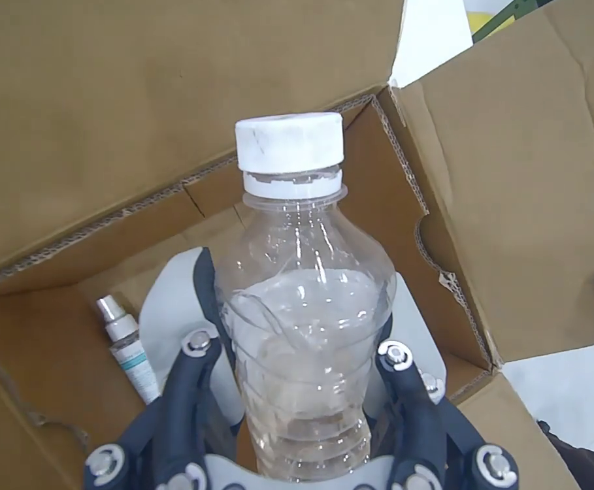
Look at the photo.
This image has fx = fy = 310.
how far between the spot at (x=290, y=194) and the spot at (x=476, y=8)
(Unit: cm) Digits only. 168.8
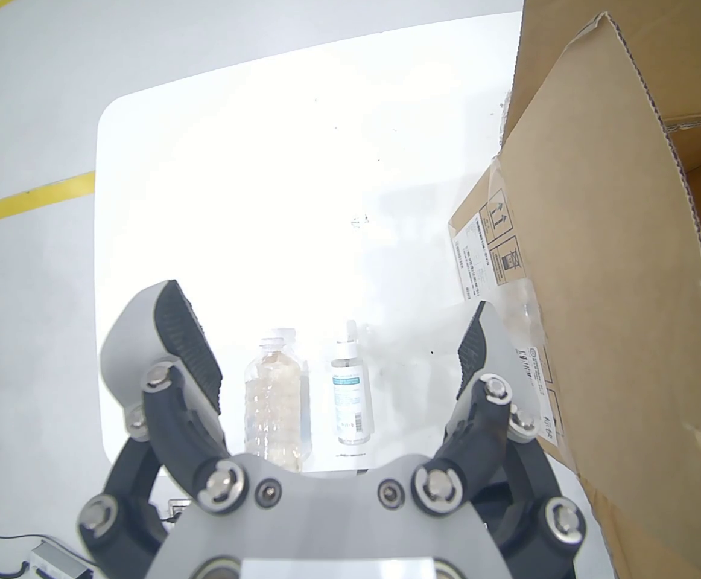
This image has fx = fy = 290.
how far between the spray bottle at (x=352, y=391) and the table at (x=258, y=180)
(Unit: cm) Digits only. 30.8
